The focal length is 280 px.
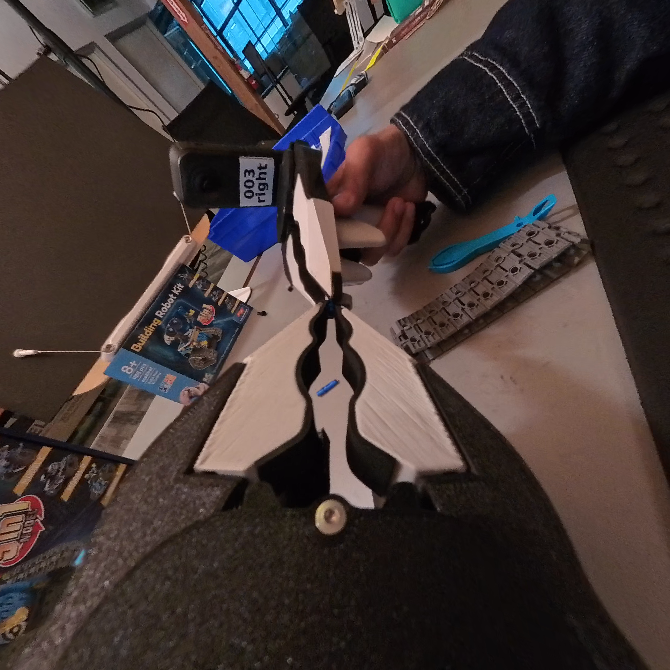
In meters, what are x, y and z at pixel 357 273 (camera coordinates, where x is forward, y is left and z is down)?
(0.212, -0.017, -0.046)

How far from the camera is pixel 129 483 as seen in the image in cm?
6.0

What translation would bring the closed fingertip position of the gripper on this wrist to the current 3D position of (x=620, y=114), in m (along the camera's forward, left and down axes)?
(0.053, -0.209, -0.147)

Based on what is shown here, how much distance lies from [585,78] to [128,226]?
0.520 m

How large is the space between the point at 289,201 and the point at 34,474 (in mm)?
400

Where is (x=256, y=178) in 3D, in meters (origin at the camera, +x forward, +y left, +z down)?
(0.238, 0.066, -0.132)

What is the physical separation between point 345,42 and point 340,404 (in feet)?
11.710

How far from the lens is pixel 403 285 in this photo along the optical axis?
0.283 metres

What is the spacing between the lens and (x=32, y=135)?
0.381 m

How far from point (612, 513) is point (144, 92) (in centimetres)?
589.9

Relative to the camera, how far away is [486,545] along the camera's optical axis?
4.8 centimetres

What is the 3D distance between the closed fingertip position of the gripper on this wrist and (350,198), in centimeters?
10.0

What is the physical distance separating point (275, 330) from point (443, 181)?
0.266 metres

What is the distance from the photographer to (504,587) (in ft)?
0.142

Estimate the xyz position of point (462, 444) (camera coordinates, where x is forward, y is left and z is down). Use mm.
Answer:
(69, -31, 27)

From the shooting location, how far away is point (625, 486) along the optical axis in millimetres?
126

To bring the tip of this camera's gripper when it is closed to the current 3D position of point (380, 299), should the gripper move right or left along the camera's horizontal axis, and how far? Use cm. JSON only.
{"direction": "right", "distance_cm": 4.7}

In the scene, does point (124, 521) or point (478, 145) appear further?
point (478, 145)

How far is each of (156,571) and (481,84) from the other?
0.307m

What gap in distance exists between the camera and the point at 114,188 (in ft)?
1.357

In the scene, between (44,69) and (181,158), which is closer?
(181,158)

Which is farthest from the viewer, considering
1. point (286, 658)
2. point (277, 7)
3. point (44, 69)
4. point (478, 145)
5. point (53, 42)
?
point (277, 7)

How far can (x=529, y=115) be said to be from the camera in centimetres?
20.5

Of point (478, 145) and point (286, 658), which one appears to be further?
point (478, 145)

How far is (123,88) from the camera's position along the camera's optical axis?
12.314 feet

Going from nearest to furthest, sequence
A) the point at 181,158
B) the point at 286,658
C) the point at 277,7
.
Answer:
the point at 286,658, the point at 181,158, the point at 277,7

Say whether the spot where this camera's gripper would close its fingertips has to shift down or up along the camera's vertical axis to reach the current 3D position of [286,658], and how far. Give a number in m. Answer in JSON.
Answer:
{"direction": "down", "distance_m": 0.057}
